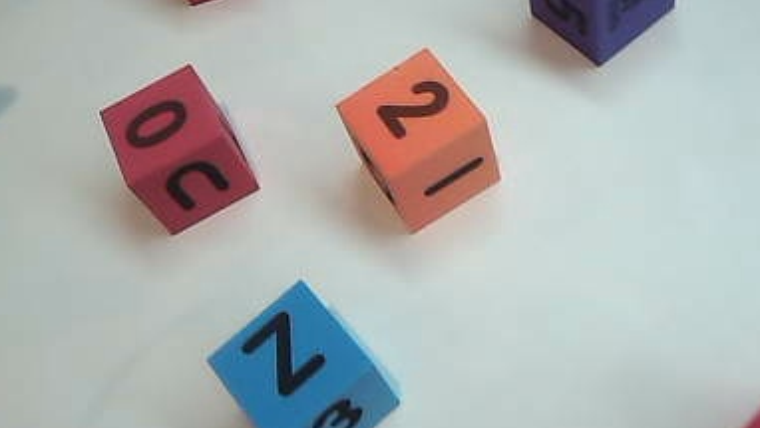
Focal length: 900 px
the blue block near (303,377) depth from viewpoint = 34.8 cm
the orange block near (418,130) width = 5.2 cm
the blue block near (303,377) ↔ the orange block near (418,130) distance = 11.7 cm
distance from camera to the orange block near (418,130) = 39.0 cm
